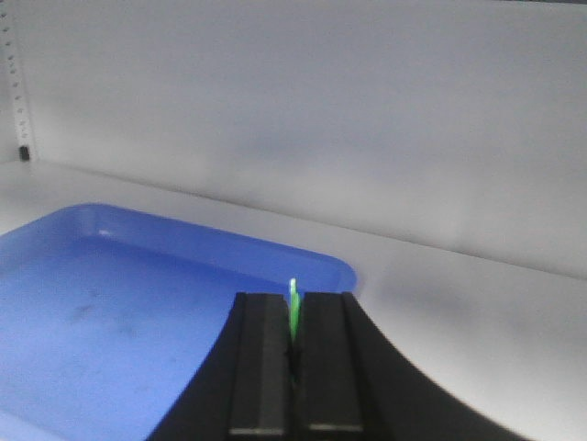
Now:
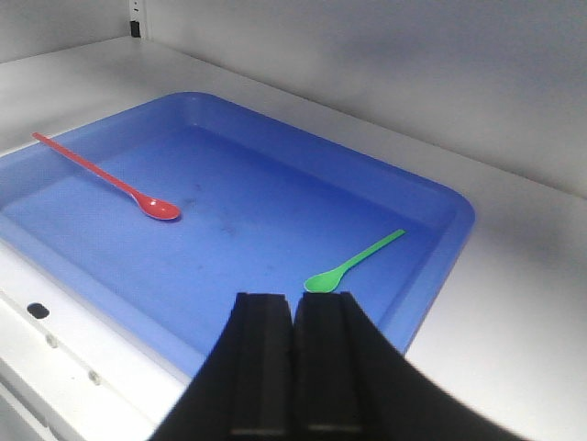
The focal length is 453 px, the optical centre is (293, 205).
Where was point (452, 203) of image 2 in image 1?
[336, 269]
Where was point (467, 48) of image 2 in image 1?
[330, 138]
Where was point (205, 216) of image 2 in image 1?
[101, 321]
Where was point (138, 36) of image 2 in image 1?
[27, 160]
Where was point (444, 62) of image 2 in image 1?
[315, 151]
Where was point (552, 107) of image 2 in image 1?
[407, 178]
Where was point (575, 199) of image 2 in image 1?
[444, 252]
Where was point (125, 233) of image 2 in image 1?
[13, 352]
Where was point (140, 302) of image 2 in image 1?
[32, 420]
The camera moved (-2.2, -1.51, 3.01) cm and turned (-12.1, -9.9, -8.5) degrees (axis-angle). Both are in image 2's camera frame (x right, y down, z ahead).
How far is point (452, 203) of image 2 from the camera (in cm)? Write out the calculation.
Same point in image 1: (336, 269)
Lens distortion: small
With the camera's turn undone = (336, 269) rotated by (12.1, 9.9, 8.5) degrees = (413, 185)
Disparity in x = 413 − 452 = -39 px
Pixels from centre = 413 − 293 = 120 px
Depth = (focal length × move right − pixels from centre × move ahead) / disparity = (453 × (-2.2) − 120 × 3.01) / (-39) = (-996.6 − 361.2) / (-39) = -1357.8 / (-39) = 34.8 cm
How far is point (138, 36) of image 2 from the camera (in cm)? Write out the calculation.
Same point in image 1: (27, 160)
Lens distortion: small
With the camera's turn undone = (27, 160) rotated by (12.1, 9.9, 8.5) degrees = (129, 35)
Disparity in x = 129 − 138 = -9 px, too small to triangulate
Depth ≈ 70.3 cm
